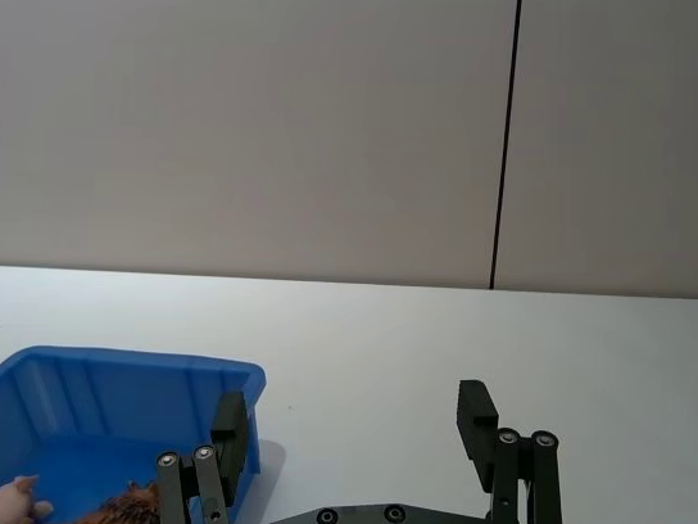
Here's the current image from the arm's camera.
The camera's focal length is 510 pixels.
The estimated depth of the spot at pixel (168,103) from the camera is 53.5 cm.
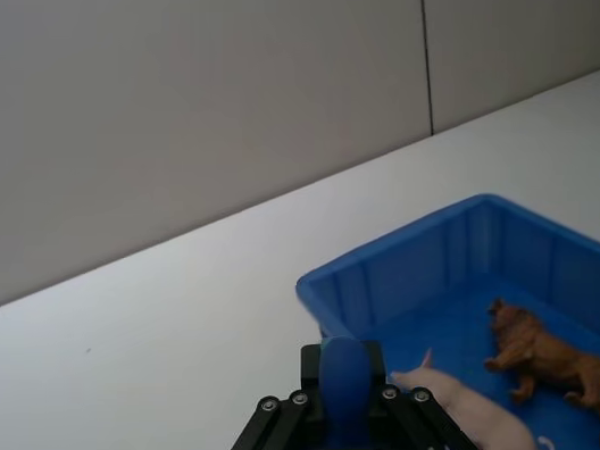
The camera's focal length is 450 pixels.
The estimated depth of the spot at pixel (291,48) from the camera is 51.5 cm.
